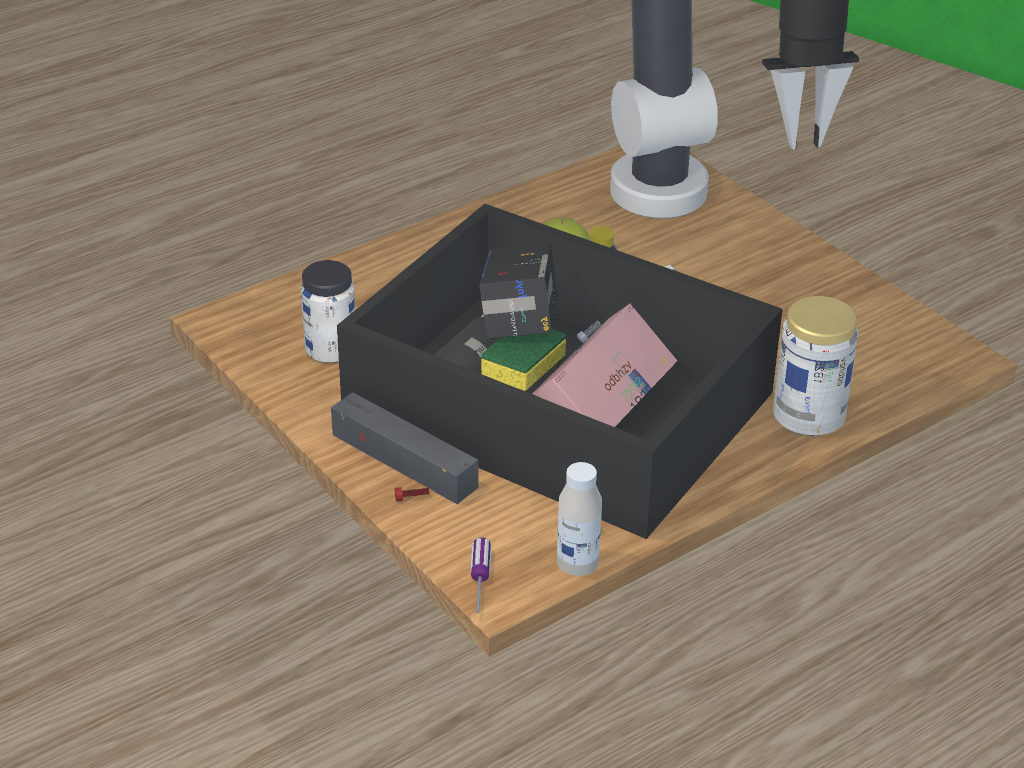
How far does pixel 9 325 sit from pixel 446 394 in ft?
6.25

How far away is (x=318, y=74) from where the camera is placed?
14.874ft

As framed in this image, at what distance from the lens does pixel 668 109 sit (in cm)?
241.4

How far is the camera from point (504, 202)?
8.271ft

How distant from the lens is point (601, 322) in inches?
89.53

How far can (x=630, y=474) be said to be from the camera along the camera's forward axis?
1963 mm

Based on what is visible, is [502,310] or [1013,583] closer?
[502,310]

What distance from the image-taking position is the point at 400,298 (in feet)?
7.12

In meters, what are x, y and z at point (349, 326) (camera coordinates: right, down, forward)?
(-0.180, -0.064, 2.093)

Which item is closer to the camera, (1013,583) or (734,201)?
(734,201)

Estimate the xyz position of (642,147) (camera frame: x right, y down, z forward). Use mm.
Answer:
(167, -303, 2427)

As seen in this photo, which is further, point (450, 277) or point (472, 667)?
point (472, 667)

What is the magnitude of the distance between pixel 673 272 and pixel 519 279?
8.16 inches

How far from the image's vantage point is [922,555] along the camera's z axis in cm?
322.4

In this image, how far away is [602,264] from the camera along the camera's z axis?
222.4cm

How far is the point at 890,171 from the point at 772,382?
214.4 centimetres

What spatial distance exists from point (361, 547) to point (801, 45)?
1.48 m

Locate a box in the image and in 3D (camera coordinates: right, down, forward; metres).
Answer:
(610, 369), at (0.110, -0.016, 2.121)
